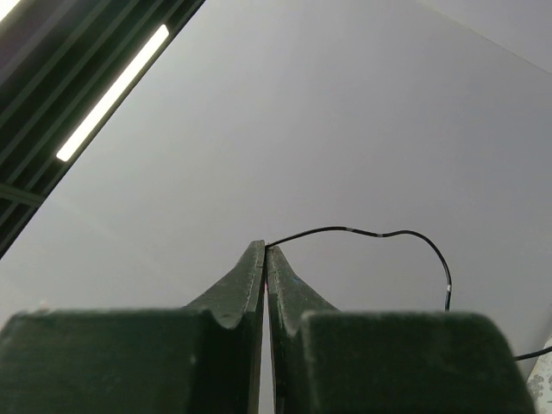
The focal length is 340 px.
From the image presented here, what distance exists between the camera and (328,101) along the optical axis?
0.732m

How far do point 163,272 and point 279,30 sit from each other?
0.592m

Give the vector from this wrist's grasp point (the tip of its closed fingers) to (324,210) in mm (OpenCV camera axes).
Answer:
(113, -17, 535)

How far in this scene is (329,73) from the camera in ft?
2.446

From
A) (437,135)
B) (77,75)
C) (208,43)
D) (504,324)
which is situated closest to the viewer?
(504,324)

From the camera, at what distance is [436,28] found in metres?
0.762

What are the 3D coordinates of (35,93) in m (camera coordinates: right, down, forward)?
(-1.326, -0.662, 1.898)

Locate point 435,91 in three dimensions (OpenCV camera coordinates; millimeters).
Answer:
(364, -258, 732)

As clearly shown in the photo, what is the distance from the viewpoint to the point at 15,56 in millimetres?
1675

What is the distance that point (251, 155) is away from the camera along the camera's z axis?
710 millimetres

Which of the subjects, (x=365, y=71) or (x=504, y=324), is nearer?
(x=504, y=324)

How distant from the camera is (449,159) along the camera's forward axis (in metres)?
0.701

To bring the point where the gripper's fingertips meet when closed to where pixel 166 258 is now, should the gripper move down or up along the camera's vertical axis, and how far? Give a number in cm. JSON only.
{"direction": "down", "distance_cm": 7.8}

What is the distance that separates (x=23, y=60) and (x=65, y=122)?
0.518 m

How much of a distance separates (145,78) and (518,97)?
0.823 metres

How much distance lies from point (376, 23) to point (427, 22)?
116mm

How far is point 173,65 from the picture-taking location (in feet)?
2.490

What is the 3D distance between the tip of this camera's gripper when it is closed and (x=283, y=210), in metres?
0.537

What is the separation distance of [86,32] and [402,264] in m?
2.200

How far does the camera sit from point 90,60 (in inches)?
83.17

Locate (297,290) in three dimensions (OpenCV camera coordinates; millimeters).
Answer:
(8, 21, 90)

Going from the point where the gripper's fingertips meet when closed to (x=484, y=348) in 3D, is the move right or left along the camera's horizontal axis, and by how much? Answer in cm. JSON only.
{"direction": "right", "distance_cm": 2.2}

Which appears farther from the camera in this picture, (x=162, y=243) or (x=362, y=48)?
(x=362, y=48)

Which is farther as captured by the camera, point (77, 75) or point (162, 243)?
point (77, 75)

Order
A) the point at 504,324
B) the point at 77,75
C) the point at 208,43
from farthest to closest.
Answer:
the point at 77,75
the point at 208,43
the point at 504,324

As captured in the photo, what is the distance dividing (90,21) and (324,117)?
189.6 centimetres

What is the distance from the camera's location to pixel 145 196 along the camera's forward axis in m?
0.698
